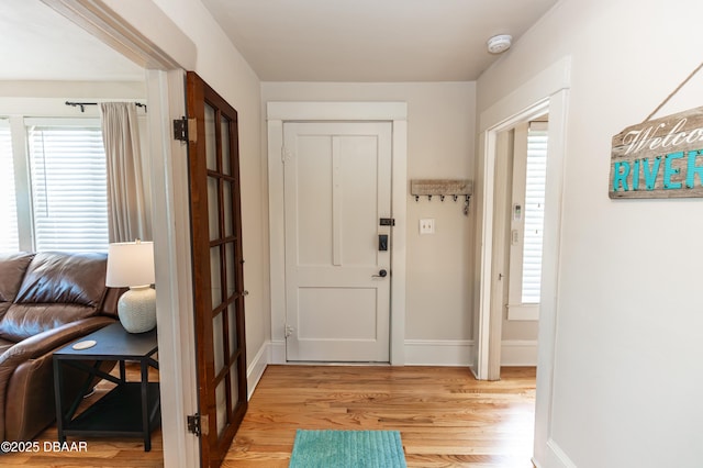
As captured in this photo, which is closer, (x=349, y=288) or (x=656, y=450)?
(x=656, y=450)

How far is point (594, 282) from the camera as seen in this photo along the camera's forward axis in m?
1.29

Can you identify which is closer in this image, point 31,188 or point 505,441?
point 505,441

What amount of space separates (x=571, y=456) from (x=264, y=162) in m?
2.64

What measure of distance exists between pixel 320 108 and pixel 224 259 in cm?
146

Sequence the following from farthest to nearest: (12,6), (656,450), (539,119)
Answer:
(539,119) > (12,6) > (656,450)

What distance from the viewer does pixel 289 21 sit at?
1.67 m

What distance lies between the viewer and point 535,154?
2.49 m

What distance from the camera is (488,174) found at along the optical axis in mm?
2316

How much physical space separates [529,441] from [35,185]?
4232mm

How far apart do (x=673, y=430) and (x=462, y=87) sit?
2.37 metres

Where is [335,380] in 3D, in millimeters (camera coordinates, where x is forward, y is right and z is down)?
(2449, -126, 1162)

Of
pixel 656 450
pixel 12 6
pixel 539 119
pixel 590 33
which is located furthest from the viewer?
pixel 539 119

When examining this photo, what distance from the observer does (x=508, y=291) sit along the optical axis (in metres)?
2.61

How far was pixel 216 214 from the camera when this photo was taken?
1.68 m

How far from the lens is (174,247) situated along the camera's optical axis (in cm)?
136

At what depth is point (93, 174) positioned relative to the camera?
2.68 meters

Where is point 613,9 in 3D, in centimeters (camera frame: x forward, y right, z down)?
(119, 101, -86)

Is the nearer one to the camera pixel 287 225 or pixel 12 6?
pixel 12 6

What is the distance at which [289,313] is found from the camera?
2680mm

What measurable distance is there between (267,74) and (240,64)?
1.15 ft

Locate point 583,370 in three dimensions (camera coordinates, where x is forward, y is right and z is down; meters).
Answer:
(1.36, 1.02, 0.60)

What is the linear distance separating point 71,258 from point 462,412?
314 centimetres
